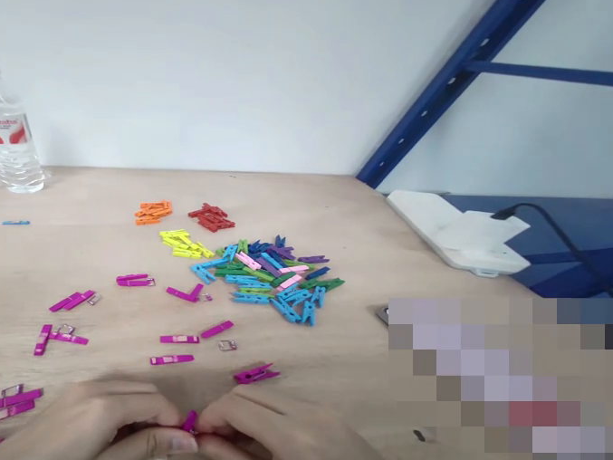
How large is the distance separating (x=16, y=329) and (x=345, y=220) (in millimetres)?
496

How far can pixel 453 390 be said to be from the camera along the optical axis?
0.325 m

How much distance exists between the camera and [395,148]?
28.64 inches

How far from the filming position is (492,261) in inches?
20.68

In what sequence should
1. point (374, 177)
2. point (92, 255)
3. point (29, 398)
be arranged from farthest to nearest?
point (374, 177) > point (92, 255) > point (29, 398)

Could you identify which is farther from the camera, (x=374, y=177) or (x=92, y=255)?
(x=374, y=177)

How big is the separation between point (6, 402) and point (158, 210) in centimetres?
33.7

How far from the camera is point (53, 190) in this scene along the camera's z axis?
13.96 inches

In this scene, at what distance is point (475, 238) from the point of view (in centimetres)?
50.2

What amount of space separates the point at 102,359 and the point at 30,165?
363 millimetres

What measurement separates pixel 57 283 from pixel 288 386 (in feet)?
0.808

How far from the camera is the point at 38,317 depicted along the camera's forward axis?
18.9 cm

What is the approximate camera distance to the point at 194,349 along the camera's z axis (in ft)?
0.780

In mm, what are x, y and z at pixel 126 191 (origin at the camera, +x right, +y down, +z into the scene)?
(-271, -90, 418)

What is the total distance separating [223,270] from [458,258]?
314 millimetres

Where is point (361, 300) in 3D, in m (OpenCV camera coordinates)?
(0.053, 0.101, 0.381)

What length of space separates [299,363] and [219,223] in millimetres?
244

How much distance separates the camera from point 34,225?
27.4cm

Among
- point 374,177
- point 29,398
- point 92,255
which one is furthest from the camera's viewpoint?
point 374,177

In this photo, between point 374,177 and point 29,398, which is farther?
point 374,177

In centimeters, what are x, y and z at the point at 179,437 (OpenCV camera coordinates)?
(-6.4, 16.2, 15.2)

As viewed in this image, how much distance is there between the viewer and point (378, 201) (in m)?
0.664
